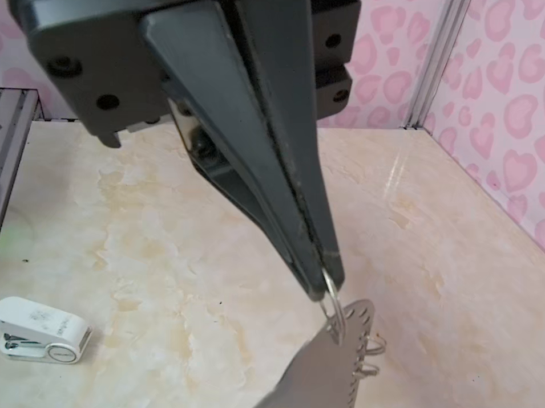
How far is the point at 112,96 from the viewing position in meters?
0.142

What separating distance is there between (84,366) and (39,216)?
0.198m

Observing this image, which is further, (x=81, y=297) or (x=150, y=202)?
(x=150, y=202)

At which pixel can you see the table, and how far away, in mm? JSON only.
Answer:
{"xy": [482, 347], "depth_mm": 400}

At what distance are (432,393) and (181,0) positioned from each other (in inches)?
15.03

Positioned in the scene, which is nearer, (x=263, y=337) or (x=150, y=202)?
(x=263, y=337)

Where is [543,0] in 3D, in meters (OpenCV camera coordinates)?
(0.445, -0.315, 0.569)

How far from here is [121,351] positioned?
1.215ft

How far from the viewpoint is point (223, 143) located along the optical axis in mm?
106

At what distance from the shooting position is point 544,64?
0.572m

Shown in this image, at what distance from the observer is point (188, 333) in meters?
0.388

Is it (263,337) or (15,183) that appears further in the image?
(15,183)

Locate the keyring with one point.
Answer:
(341, 326)

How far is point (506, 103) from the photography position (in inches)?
25.35

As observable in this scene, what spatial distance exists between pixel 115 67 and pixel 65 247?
387 mm

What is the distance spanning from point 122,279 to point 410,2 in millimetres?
679

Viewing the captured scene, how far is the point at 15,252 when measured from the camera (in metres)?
0.445

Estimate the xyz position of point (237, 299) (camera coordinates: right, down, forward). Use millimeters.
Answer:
(-34, 97, 422)

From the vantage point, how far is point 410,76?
824 mm
